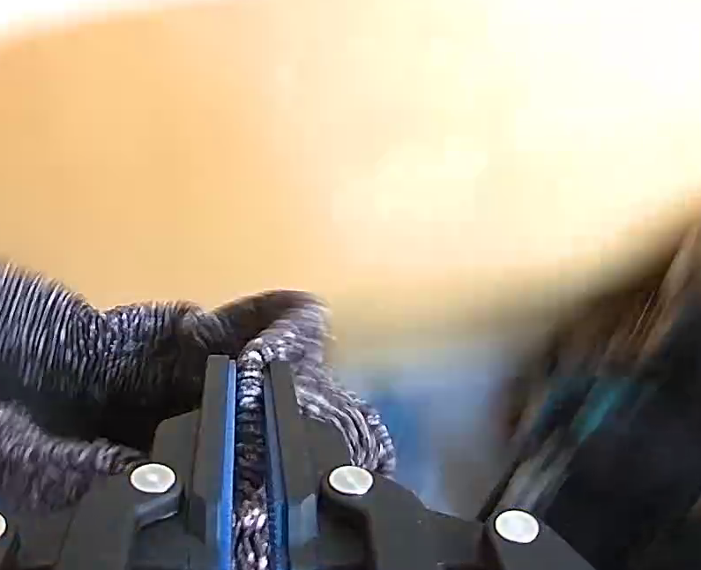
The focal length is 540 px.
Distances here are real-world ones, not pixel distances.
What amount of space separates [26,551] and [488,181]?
1.700 ft

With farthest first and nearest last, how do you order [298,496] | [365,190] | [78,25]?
[365,190] > [78,25] > [298,496]

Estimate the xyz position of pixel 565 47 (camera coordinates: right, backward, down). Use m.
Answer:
(0.213, -0.448, -0.211)

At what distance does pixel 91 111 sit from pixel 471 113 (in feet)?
1.14

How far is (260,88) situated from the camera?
43.9 cm

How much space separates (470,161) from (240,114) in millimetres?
224

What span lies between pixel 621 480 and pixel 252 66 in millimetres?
488

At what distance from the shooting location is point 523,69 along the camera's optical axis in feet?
1.50

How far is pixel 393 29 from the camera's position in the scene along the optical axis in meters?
0.42

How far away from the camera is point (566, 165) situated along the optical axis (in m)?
0.52

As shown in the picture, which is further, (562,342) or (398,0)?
(562,342)

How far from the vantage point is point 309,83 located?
0.44m

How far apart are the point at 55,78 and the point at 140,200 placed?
0.473 feet

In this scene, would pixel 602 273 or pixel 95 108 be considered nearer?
pixel 95 108

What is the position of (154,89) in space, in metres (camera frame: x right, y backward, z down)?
(-0.165, -0.422, -0.168)

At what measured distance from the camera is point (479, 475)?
0.53 metres

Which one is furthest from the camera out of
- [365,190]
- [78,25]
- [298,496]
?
[365,190]

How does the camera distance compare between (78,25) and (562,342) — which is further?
(562,342)

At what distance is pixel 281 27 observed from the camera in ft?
1.35

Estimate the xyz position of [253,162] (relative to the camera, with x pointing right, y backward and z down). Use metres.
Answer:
(-0.088, -0.482, -0.112)

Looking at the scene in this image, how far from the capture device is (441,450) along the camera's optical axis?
0.55m

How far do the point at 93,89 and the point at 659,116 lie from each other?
1.870 ft

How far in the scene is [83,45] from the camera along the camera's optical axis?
0.39 m
